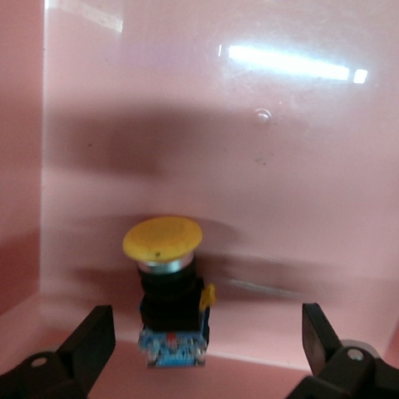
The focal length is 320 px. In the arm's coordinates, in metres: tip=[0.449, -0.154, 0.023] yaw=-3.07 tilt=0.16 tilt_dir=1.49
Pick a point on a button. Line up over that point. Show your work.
Button: pixel (166, 287)
Where the gripper would land: (211, 297)
Gap right in the picture ≈ -0.021 m
Gap up in the picture ≈ 0.016 m
Picture right, in the arm's axes = (cos(yaw), sin(yaw)) = (cos(-3.07), sin(-3.07)) = (-0.997, -0.072)
Picture up, in the arm's axes = (-sin(yaw), cos(yaw)) = (0.072, -0.997)
Move = gap right * picture right + gap up * picture up = -0.021 * (-0.997, -0.072) + 0.016 * (0.072, -0.997) = (0.022, -0.014) m
Target = tip + move = (0.449, -0.154) + (0.022, -0.014) = (0.471, -0.168) m
Length of the move = sqrt(0.022^2 + (-0.014)^2) = 0.026 m
Lined up already (within 0.02 m)? 0.026 >= 0.02, so no
